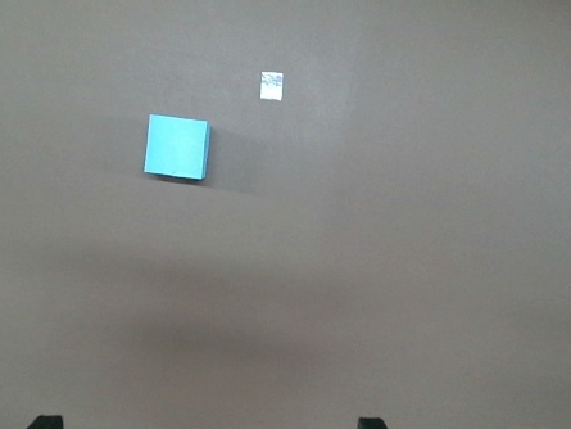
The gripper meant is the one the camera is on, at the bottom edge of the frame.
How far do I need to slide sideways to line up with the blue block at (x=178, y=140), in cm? Left 6.0 centimeters.
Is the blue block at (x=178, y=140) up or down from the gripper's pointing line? Up.
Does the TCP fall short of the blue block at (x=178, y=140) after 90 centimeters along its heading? No.
